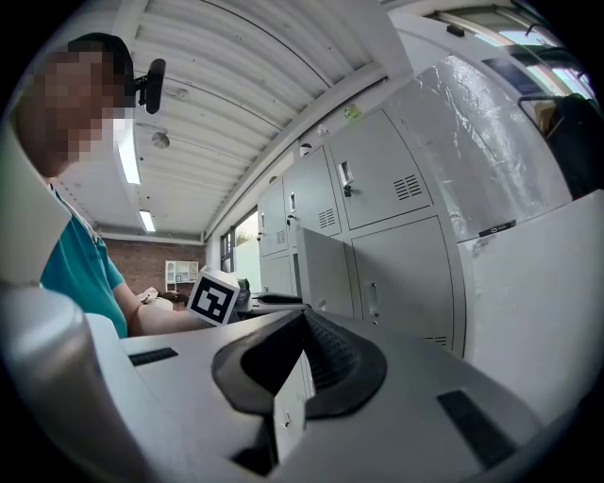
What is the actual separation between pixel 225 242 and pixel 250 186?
7.745 ft

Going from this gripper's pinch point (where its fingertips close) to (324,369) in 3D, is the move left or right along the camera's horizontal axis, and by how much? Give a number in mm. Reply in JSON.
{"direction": "right", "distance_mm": 20}

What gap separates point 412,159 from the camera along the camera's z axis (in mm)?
327

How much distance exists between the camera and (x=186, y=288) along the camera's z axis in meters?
3.504

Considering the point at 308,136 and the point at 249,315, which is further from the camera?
the point at 308,136

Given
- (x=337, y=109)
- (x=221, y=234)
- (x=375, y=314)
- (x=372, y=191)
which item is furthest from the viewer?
(x=221, y=234)

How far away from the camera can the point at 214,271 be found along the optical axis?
21.4cm

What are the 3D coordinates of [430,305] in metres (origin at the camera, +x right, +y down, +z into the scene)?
(0.325, 0.168, 0.273)

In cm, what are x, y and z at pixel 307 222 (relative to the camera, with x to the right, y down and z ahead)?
(1.4, -7.5, 60.8)

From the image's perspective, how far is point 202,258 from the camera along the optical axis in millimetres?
4039

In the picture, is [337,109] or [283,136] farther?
[283,136]

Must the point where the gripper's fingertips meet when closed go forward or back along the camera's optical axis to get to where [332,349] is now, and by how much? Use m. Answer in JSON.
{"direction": "back", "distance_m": 0.035}

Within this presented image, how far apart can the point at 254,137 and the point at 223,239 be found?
325.2 centimetres

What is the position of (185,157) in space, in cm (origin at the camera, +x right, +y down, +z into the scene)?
(-164.4, -114.8, 147.2)

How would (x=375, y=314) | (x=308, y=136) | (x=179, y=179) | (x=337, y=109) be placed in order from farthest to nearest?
1. (x=179, y=179)
2. (x=308, y=136)
3. (x=337, y=109)
4. (x=375, y=314)

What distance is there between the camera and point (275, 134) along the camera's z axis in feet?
4.975

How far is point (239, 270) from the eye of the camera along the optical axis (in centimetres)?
302.6

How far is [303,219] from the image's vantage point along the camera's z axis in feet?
2.049

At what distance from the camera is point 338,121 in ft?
3.507

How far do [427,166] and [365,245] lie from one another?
0.301 m

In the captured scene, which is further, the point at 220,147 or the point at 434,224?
the point at 220,147

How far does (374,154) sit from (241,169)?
2.177 m

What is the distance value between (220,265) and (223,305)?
4331 millimetres

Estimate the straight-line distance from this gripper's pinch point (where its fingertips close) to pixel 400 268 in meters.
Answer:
0.362

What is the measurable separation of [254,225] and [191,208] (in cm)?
167.3

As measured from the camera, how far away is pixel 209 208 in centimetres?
292.3

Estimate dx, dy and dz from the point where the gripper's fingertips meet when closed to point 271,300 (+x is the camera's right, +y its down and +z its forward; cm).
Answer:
(-5.6, 6.6, 15.6)
